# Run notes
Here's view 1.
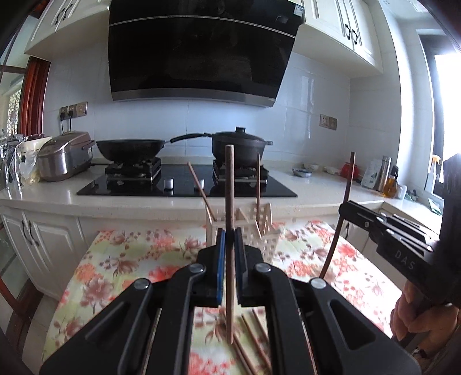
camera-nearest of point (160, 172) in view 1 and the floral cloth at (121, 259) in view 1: the floral cloth at (121, 259) in view 1
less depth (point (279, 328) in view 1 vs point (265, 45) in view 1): point (279, 328) in view 1
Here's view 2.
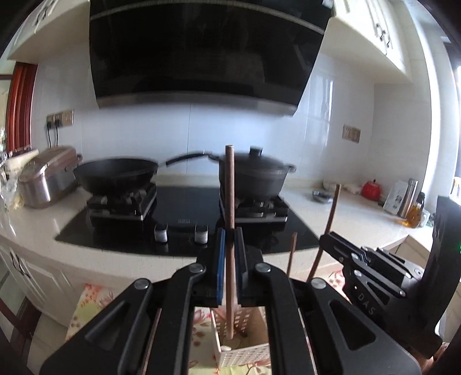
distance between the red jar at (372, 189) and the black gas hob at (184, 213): 108.1cm
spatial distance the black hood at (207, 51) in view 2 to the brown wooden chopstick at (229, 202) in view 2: 62.0cm
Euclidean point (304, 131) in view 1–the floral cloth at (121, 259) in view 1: 120.9cm
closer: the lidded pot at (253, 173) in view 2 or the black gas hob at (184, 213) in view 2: the lidded pot
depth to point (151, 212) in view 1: 44.9cm
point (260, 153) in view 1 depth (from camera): 72.1cm
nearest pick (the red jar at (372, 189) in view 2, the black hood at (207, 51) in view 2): the black hood
